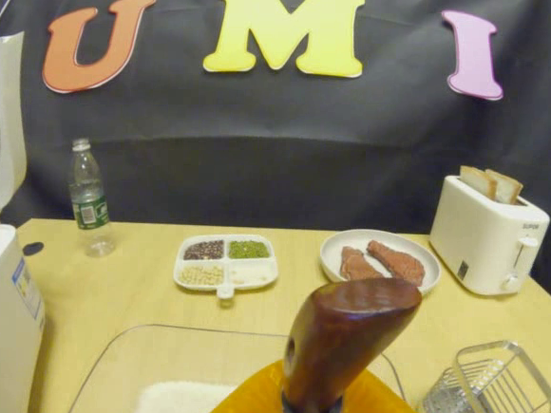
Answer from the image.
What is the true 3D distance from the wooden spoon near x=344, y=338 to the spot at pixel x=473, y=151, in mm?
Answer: 821 mm
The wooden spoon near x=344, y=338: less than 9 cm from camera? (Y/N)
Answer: Y
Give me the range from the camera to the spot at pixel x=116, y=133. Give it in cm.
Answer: 62.8 cm
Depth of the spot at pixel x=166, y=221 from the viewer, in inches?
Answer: 27.9 in
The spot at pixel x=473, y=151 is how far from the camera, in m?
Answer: 0.677 m
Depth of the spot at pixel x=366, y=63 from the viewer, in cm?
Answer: 61.9 cm
